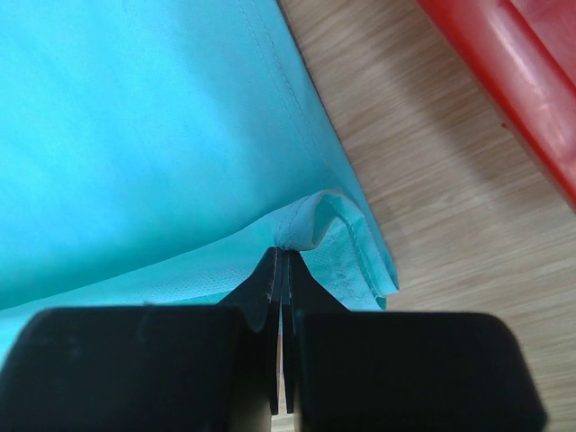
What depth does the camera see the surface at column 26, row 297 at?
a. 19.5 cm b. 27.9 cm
b
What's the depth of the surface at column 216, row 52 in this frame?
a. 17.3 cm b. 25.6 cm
a
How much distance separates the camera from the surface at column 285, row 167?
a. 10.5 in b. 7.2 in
b
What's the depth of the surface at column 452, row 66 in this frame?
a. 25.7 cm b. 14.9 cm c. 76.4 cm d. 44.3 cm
b
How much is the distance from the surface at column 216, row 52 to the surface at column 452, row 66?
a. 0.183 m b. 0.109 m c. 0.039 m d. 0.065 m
b
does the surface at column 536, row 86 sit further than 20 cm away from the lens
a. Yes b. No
b
